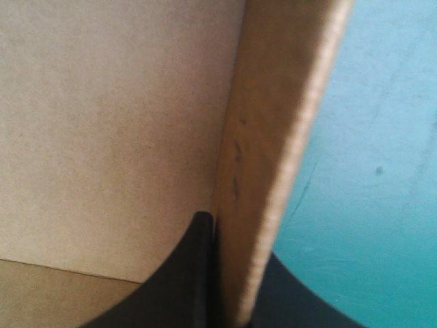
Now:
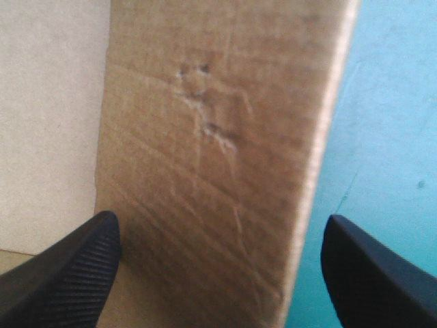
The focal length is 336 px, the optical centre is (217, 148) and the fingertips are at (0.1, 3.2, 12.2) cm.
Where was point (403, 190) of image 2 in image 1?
[362, 177]
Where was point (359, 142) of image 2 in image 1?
[316, 133]
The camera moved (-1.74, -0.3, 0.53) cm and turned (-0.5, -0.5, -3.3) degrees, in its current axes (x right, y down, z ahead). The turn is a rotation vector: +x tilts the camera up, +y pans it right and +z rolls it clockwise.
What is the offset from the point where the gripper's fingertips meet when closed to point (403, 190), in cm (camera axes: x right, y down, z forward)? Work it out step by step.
Same point in image 1: (362, 177)
Lens distortion: small
With the camera's turn undone = (362, 177) rotated by (0.5, 0.5, 3.3) degrees = (364, 183)
Disparity in x = 364 - 403 = -39 px
Pixels from centre = 364 - 217 = 147 px
Depth = (focal length * move right - pixels from centre * move ahead) / disparity = (336 * (-1.74) - 147 * 0.53) / (-39) = (-584.64 - 77.91) / (-39) = -662.55 / (-39) = 17.0 cm
Right of the camera = (x - centre x) * depth / focal length = (403 - 217) * 17.0 / 336 = 9.4 cm
Down from the camera = (y - centre y) * depth / focal length = (190 - 148) * 17.0 / 336 = 2.1 cm
From the fingertips = (right, down, depth) - fingertips = (9.4, 2.1, 17.0) - (0.1, 3.2, 12.2) = (9.3, -1.1, 4.8) cm
Between the fingers? no
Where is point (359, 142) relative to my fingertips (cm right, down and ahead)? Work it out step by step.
Same point in image 1: (316, 133)
Lens distortion: small
With the camera's turn undone = (316, 133) rotated by (0.5, 0.5, 3.3) degrees = (320, 136)
Disparity in x = 320 - 359 = -39 px
Pixels from centre = 320 - 217 = 103 px
Depth = (focal length * move right - pixels from centre * move ahead) / disparity = (336 * (-1.74) - 103 * 0.53) / (-39) = (-584.64 - 54.59) / (-39) = -639.23 / (-39) = 16.4 cm
Right of the camera = (x - centre x) * depth / focal length = (359 - 217) * 16.4 / 336 = 6.9 cm
Down from the camera = (y - centre y) * depth / focal length = (142 - 148) * 16.4 / 336 = -0.3 cm
From the fingertips = (right, down, depth) - fingertips = (6.9, -0.3, 16.4) - (0.1, 3.2, 12.2) = (6.8, -3.5, 4.2) cm
Between the fingers? no
